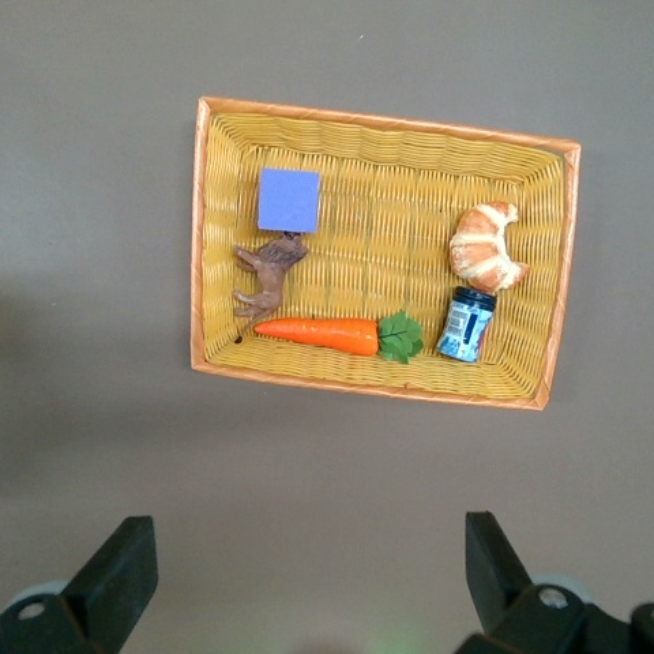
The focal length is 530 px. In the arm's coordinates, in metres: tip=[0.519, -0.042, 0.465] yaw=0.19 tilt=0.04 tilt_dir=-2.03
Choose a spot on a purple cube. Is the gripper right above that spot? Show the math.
Purple cube: at (288, 191)
Where the gripper would land: (343, 326)
Error right in the picture ≈ -0.052 m
Error up in the picture ≈ 0.142 m
Picture right, in the arm's axes = (cos(yaw), sin(yaw)) = (cos(0.19), sin(0.19)) = (0.982, 0.189)
Picture up, in the arm's axes = (-sin(yaw), cos(yaw)) = (-0.189, 0.982)
Move = error right × picture right + error up × picture up = -0.052 × (0.982, 0.189) + 0.142 × (-0.189, 0.982) = (-0.078, 0.130) m
Target = tip + move = (0.519, -0.042) + (-0.078, 0.130) = (0.441, 0.088) m
Length of the move = √((-0.078)² + 0.130²) = 0.152 m
Lined up (within 0.02 m)? 0.152 ≥ 0.02, so no
